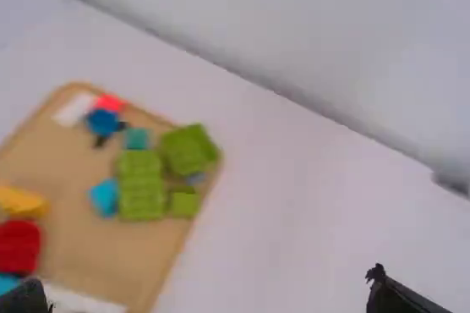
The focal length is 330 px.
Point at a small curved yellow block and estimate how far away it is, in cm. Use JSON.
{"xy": [19, 202], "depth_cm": 36.3}
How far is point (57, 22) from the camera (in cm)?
56.7
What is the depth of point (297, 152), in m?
0.52
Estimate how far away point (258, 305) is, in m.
0.39
